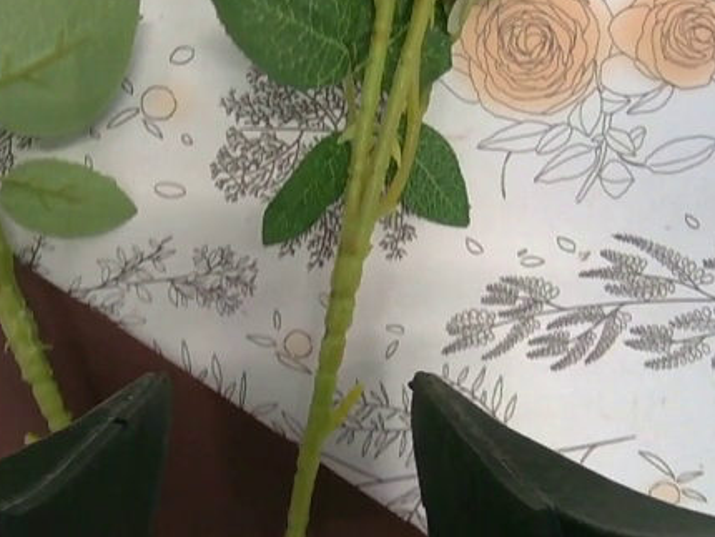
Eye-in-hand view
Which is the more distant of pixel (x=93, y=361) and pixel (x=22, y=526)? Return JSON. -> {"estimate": "pixel (x=93, y=361)"}
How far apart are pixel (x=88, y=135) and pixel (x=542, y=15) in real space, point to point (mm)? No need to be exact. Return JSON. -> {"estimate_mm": 122}
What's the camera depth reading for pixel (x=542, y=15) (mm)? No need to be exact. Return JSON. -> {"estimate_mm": 179}
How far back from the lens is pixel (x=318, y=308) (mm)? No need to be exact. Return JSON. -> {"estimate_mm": 171}
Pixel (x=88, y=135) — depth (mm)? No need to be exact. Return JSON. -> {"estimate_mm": 164}
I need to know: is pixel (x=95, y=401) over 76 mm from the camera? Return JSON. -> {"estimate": true}
